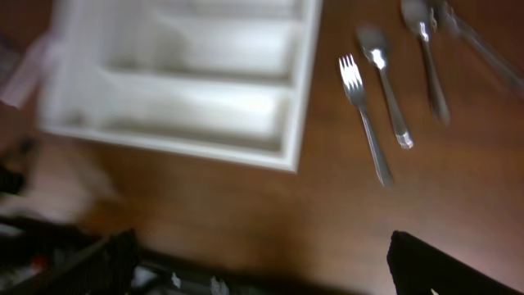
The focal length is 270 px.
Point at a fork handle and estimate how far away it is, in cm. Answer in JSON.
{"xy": [379, 159], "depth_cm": 39.3}
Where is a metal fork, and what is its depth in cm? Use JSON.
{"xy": [354, 87], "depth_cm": 40.6}
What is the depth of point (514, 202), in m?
0.358
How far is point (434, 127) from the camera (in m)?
0.382
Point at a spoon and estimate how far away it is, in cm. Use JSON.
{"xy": [372, 37], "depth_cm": 40.6}
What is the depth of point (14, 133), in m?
0.517
